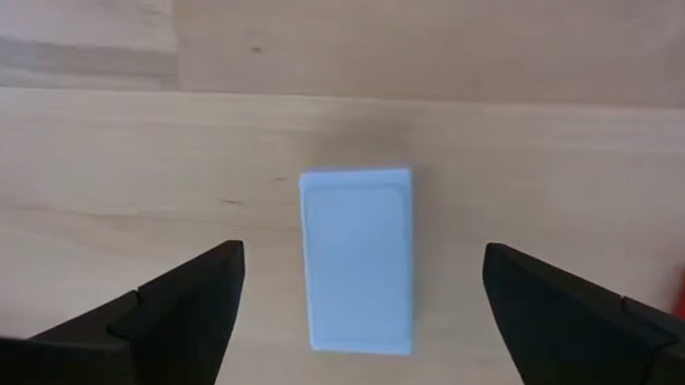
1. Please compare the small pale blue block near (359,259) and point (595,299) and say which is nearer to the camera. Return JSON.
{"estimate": "point (595,299)"}
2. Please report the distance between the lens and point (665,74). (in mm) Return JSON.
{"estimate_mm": 130}
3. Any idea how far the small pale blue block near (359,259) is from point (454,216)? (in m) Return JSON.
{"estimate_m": 0.037}
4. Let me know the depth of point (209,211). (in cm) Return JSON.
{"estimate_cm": 15.4}
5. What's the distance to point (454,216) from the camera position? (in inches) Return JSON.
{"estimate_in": 5.7}
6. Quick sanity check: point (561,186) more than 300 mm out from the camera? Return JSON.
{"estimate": false}
